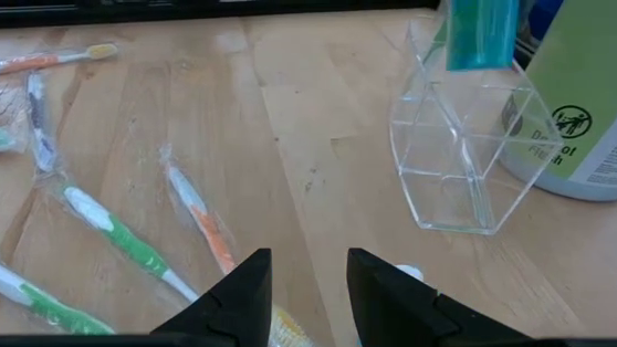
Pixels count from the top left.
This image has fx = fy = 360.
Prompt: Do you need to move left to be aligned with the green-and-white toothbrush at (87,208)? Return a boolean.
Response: True

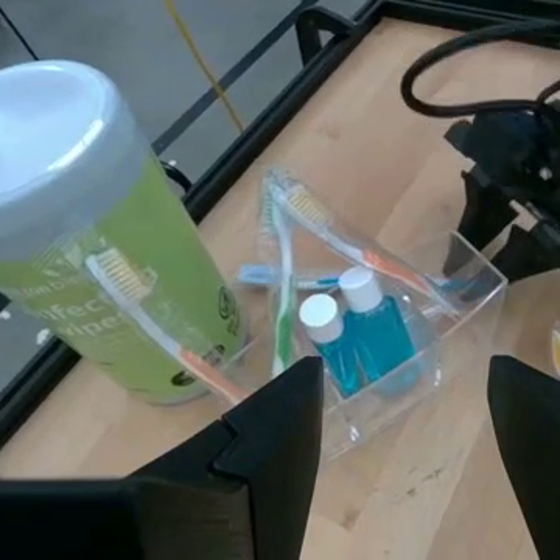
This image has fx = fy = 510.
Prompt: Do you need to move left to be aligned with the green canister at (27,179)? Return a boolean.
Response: True

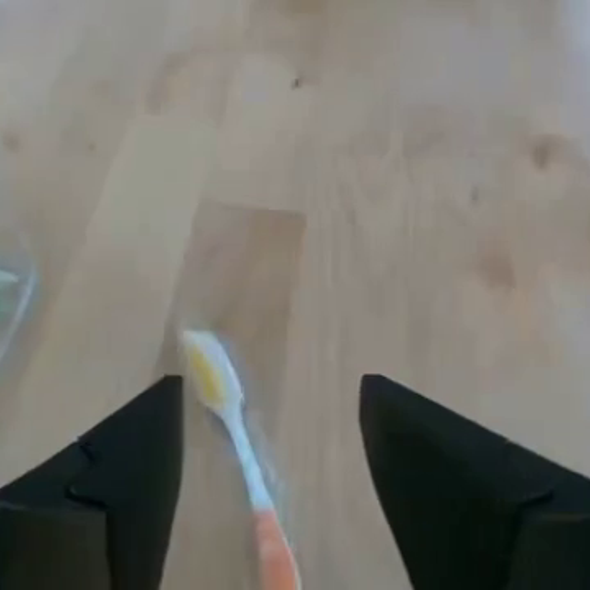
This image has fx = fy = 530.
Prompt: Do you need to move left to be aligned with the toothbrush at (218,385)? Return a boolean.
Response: True

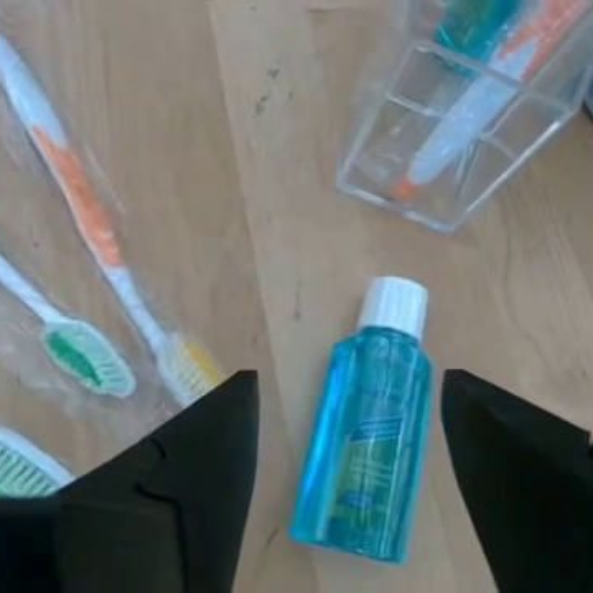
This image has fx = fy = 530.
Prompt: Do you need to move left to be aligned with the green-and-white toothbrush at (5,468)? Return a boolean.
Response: True

